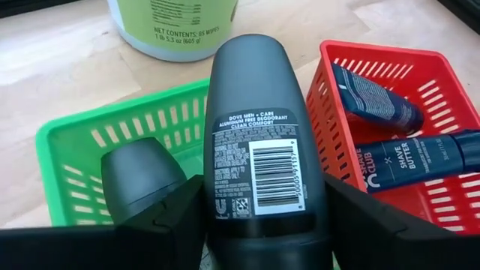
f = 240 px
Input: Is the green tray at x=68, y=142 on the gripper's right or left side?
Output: Left.
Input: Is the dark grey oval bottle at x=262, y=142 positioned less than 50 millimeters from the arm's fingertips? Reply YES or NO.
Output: YES.
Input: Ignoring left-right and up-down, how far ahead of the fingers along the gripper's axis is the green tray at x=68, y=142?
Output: Around 1.3 centimeters.
